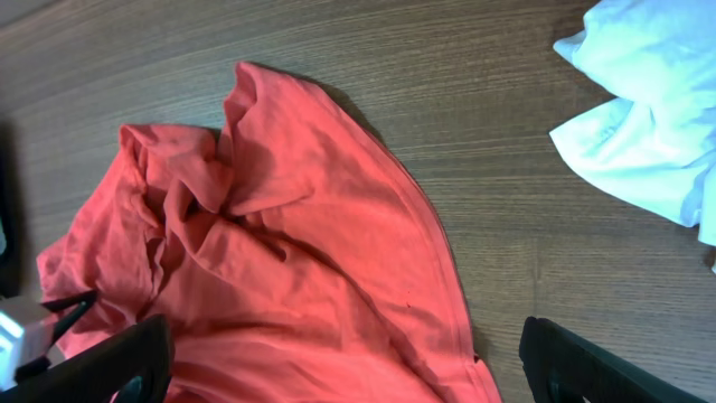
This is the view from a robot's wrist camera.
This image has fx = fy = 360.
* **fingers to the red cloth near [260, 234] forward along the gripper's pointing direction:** 22 centimetres
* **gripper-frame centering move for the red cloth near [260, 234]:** 9 centimetres left, 10 centimetres down
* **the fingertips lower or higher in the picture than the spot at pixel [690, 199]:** Lower
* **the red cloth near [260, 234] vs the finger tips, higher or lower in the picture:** Higher
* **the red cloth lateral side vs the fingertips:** Left
